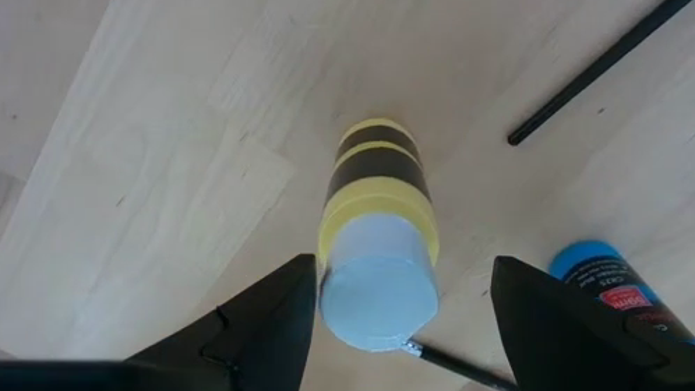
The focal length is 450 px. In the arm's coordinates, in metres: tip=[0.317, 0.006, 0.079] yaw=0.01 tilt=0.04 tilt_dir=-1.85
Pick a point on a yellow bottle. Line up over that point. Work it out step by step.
Yellow bottle: pixel (377, 236)
Going straight down, the gripper lands at: (403, 274)
Error right in the picture ≈ -0.006 m
Error up in the picture ≈ 0.011 m
Picture right, in the arm's axes = (cos(yaw), sin(yaw)) = (cos(0.01), sin(0.01)) = (1.000, 0.010)
Picture up, in the arm's axes = (-sin(yaw), cos(yaw)) = (-0.010, 1.000)
Move = error right * picture right + error up * picture up = -0.006 * (1.000, 0.010) + 0.011 * (-0.010, 1.000) = (-0.006, 0.011) m
Goal = tip + move = (0.317, 0.006) + (-0.006, 0.011) = (0.311, 0.017) m
Distance to move = sqrt((-0.006)^2 + 0.011^2) = 0.013 m
Lined up to begin with (within 0.02 m)? 0.013 < 0.02, so yes
